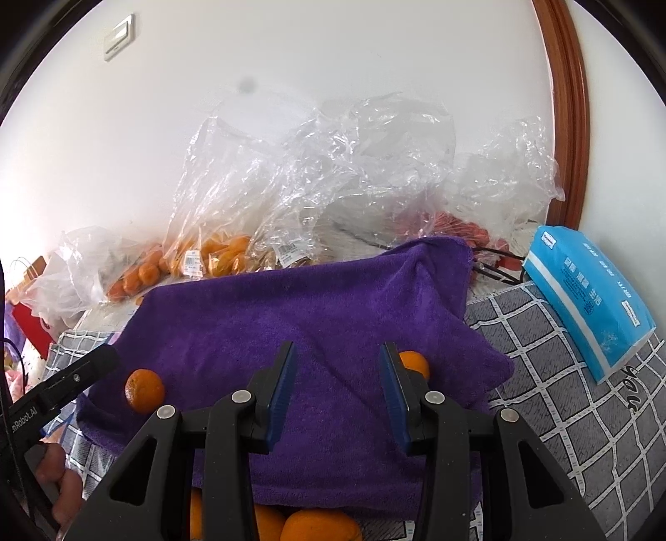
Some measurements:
i need the depth for point column 393, row 81
In m, please. Number only.
0.28
i need the depth for point column 492, row 387
In m, please. Number only.
0.12
i need the depth for point column 193, row 160
In m, please. Number only.
0.27
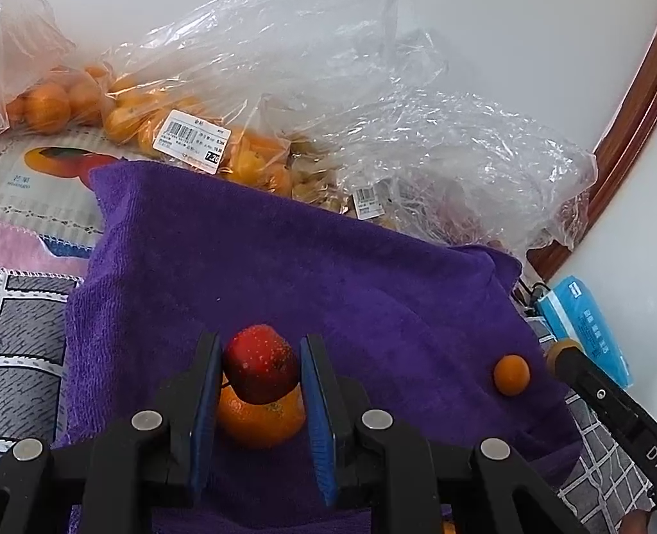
i need the depth for point column 81, row 33
In m, please. Number only.
0.27
i need the depth for point column 201, row 384
In m, please. Number only.
0.09
i need the depth for point column 545, row 390
In m, please. Number only.
0.28
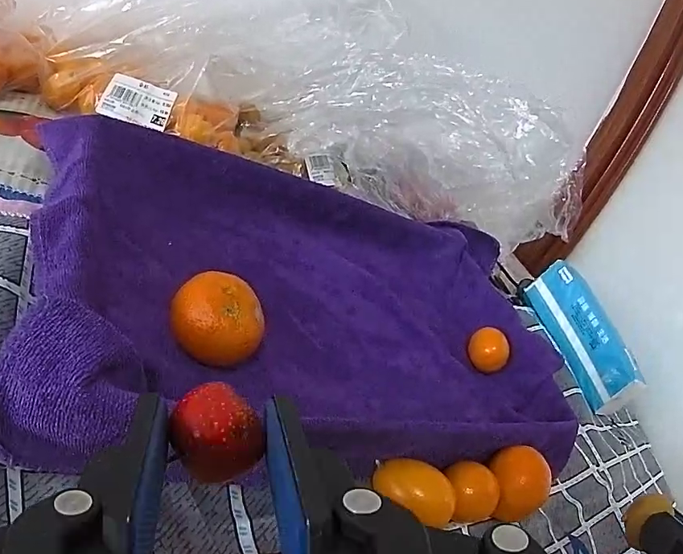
i need the depth for point column 565, row 429
In m, please. Number only.
0.30
i need the depth for point column 92, row 411
In m, please. Number only.
0.13
i need the depth for point column 6, row 458
In m, please. Number only.
0.12
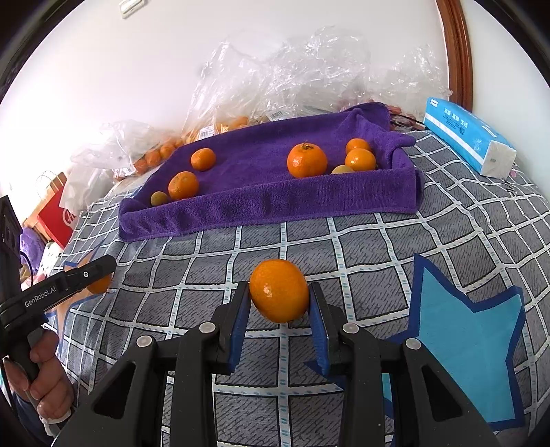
i need the depth for point column 162, row 134
In m, please. Number only.
0.42
i need the depth for point column 400, row 85
In m, please. Number only.
0.31
i need the depth for point column 273, row 104
In m, please. Number only.
0.34
